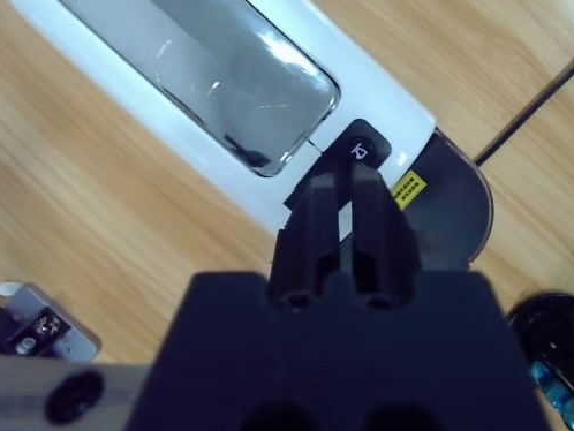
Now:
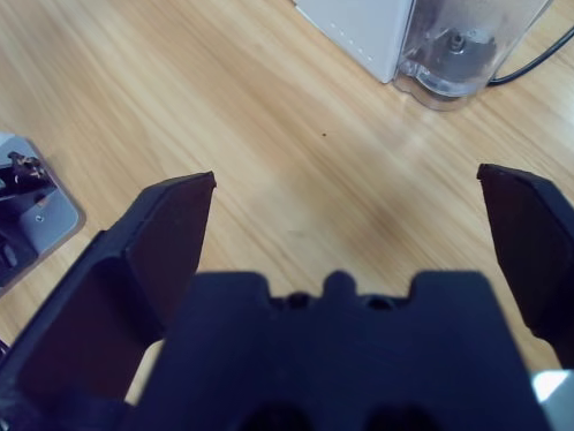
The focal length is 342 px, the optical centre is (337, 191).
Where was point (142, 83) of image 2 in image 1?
[107, 227]
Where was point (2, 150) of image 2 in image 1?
[18, 298]
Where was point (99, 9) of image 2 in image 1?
[43, 150]
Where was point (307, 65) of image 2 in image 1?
hidden
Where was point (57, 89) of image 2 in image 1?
[36, 237]
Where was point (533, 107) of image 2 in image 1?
hidden
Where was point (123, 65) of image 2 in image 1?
[86, 209]
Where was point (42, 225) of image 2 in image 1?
[72, 354]
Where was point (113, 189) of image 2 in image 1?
[114, 320]
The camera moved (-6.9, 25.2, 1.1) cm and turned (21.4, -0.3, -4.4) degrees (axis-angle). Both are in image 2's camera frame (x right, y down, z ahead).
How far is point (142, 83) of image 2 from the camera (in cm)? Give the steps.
In image 1: (107, 227)
Lens distortion: small
Corrected for the turn = (107, 227) rotated by (-21.4, 0.3, 4.4) degrees = (77, 347)
Disparity in y = 347 - 83 = 264 px
Pixels from centre = 347 - 191 = 156 px
Depth = (focal length · move down - pixels from centre · move ahead) / disparity = (342 · 25.2 - 156 · 1.1) / 264 = (8618.4 - 171.6) / 264 = 8446.8 / 264 = 32.0 cm
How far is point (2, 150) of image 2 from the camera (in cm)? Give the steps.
In image 1: (18, 298)
Lens distortion: too large to triangulate
Depth ≈ 29.3 cm
